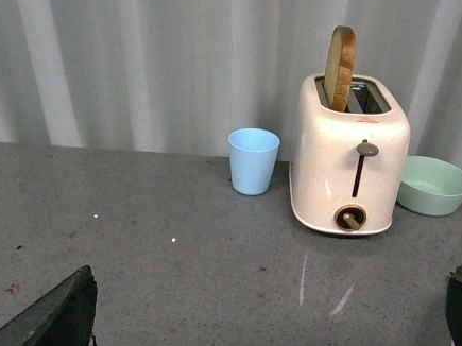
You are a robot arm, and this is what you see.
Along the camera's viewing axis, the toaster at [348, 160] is 19.8 inches out.
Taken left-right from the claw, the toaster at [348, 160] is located 5.2 inches right.
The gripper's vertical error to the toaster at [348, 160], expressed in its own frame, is 5.9 inches down.
